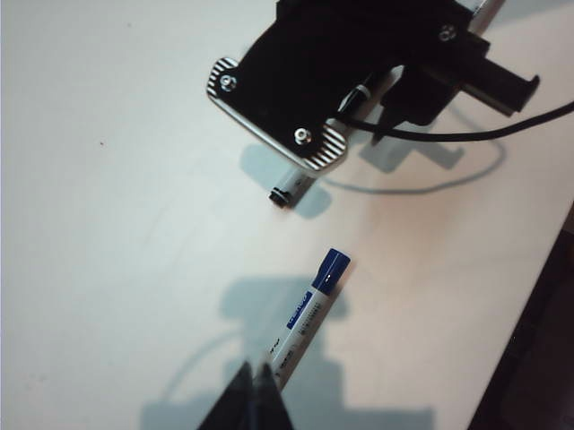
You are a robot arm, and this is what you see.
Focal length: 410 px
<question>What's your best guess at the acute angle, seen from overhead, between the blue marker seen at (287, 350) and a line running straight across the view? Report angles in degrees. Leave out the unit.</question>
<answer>58</answer>
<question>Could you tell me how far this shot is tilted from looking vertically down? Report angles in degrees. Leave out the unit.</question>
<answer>17</answer>
